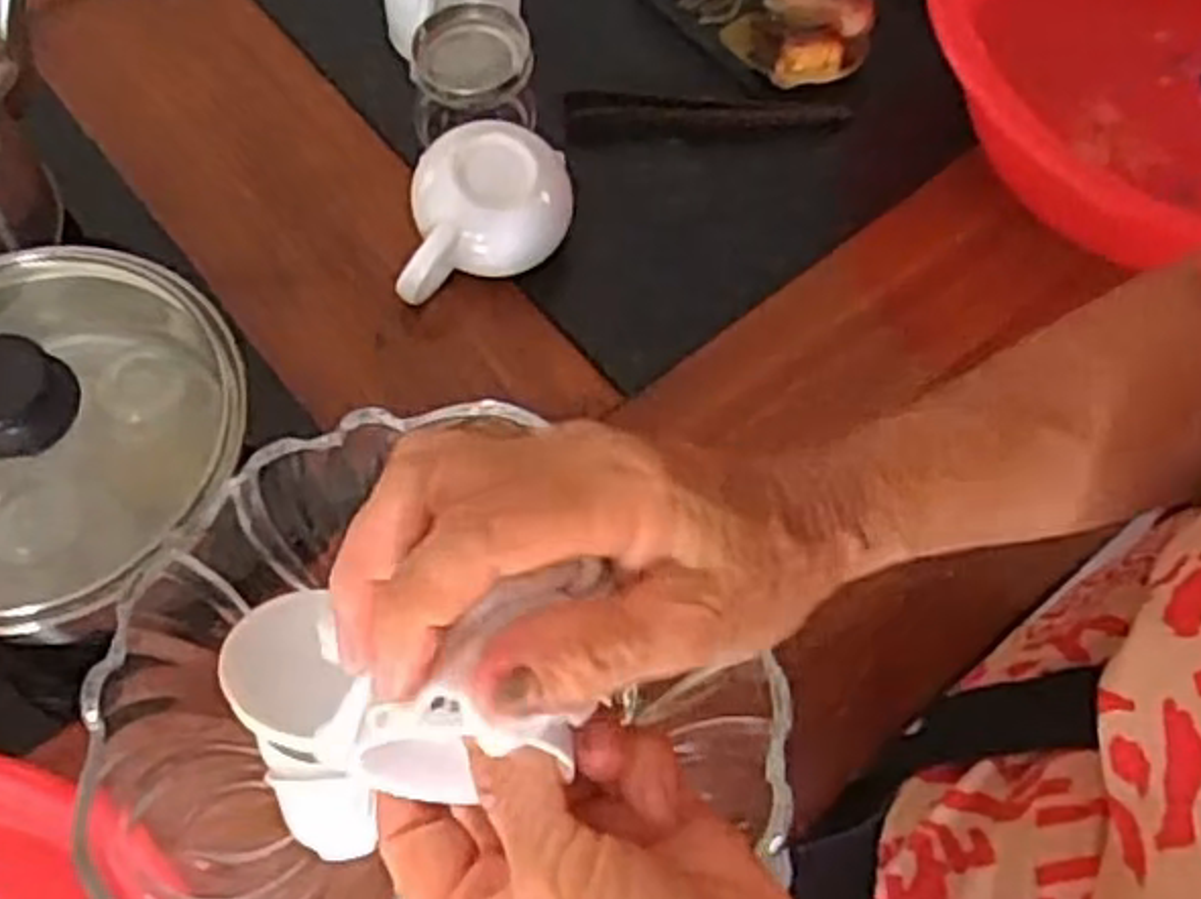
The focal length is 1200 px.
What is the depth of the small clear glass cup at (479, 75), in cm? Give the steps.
Endpoints: (515, 14), (421, 146)
Physical span ≈ 8.4 cm
Apparent span = √((515 − 421)² + (146 − 14)²) = 162 px
Distance = focal length × physical span / apparent span = 1200 × 8.4 / 162 = 62.2 cm
